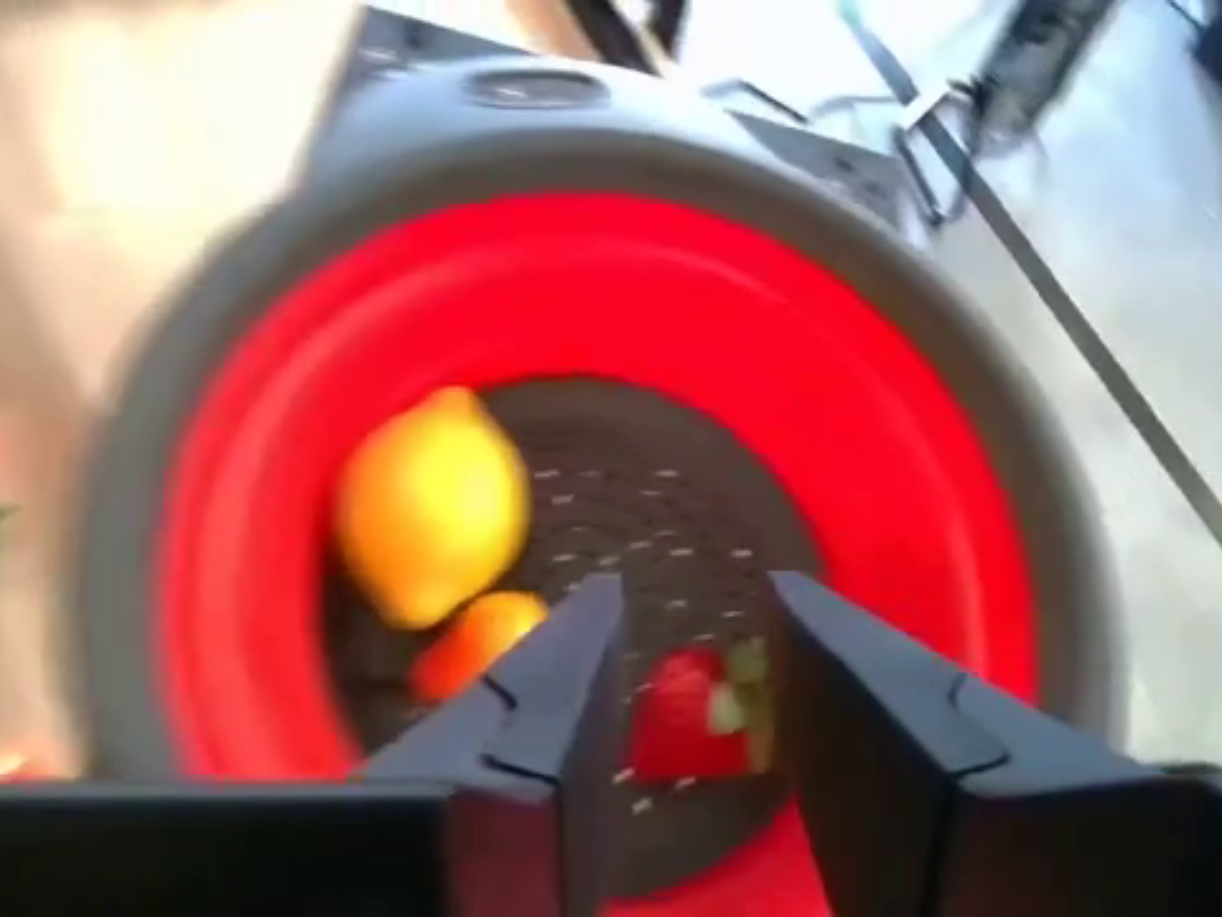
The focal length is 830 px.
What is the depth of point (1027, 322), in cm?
168.5
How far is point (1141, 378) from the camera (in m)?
1.704
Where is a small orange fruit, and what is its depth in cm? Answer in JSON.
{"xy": [474, 635], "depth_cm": 18.5}
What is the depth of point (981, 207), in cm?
178.7
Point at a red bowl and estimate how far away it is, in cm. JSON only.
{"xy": [232, 551], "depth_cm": 15.9}
